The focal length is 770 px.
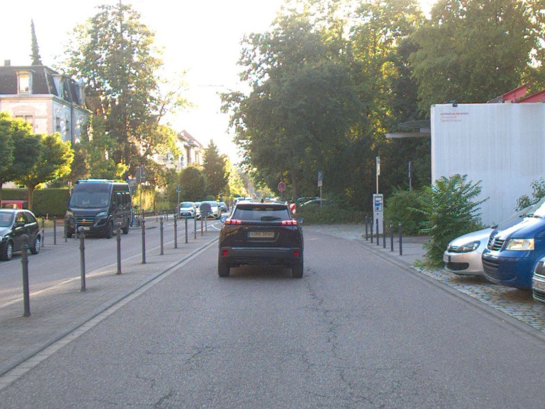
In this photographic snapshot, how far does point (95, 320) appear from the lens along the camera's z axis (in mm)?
10091

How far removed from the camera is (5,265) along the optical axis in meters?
21.9

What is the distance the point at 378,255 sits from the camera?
892 inches

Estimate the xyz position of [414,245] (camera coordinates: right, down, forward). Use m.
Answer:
(4.71, 1.32, 25.53)

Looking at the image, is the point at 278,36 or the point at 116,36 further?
the point at 116,36

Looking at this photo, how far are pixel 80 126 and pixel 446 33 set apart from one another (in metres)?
50.6

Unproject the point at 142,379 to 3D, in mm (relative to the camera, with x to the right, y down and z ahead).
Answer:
(-1128, 1451, 6788)

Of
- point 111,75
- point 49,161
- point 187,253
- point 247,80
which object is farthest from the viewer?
point 111,75

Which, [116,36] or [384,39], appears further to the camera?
[116,36]

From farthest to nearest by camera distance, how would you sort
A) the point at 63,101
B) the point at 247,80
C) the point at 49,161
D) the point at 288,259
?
1. the point at 63,101
2. the point at 247,80
3. the point at 49,161
4. the point at 288,259

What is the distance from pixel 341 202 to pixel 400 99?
318 inches

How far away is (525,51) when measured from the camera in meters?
32.3

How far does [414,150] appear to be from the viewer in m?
45.6

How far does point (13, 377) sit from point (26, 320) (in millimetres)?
3272

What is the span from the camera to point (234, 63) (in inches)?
2012

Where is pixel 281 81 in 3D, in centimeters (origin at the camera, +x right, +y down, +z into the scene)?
(58, -732, 4809)

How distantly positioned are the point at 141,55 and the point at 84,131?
941 centimetres

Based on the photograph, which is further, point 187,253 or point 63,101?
point 63,101

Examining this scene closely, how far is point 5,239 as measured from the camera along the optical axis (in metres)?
23.3

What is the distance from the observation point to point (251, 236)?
1507cm

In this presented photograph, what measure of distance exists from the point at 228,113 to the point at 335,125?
7.72m

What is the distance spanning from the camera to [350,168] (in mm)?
49496

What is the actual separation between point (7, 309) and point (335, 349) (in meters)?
5.58
